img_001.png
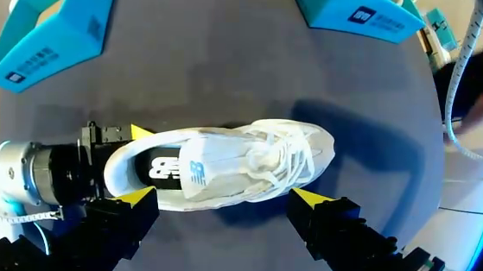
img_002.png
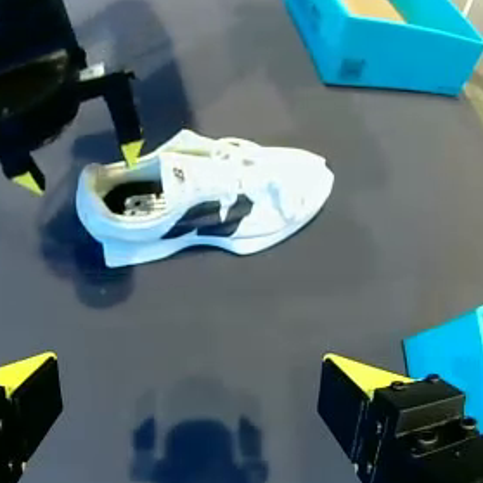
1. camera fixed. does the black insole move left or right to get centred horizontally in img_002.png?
right
